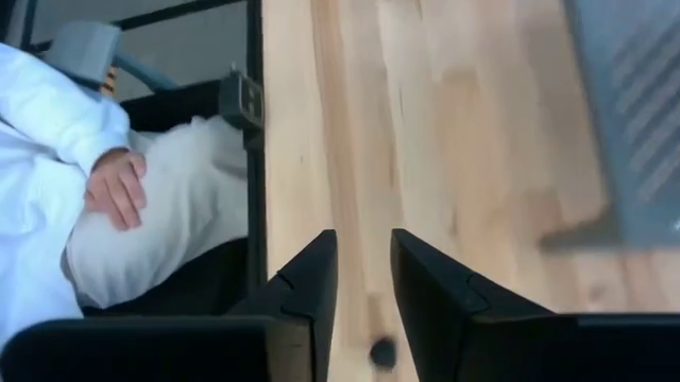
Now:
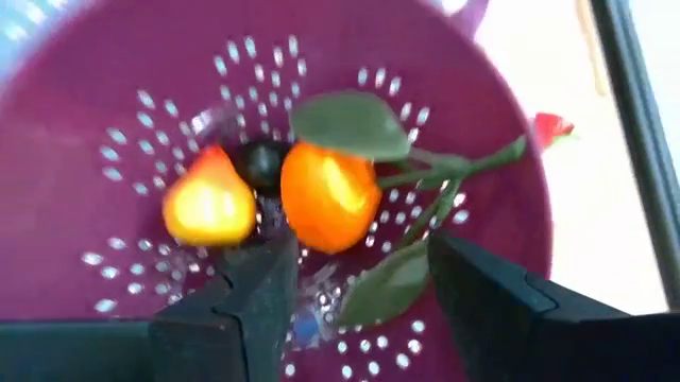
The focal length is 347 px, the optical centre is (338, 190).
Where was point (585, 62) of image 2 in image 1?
out of view
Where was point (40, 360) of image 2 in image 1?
on the gripper
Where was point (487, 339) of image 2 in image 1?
on the gripper
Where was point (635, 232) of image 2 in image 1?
out of view
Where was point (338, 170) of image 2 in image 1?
out of view
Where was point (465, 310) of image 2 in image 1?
on the gripper
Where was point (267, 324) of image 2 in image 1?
on the gripper
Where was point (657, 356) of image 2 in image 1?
on the gripper
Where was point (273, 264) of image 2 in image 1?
on the gripper
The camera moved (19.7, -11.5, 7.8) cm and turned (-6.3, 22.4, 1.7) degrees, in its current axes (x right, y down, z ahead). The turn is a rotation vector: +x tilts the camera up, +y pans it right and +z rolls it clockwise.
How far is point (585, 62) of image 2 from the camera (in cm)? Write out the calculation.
Match in image 1: out of view, so can't triangulate
Estimated depth ~ 35.2 cm
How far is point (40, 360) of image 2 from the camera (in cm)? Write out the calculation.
Match in image 1: it moves with the camera, so can't triangulate
Estimated depth ~ 3.6 cm
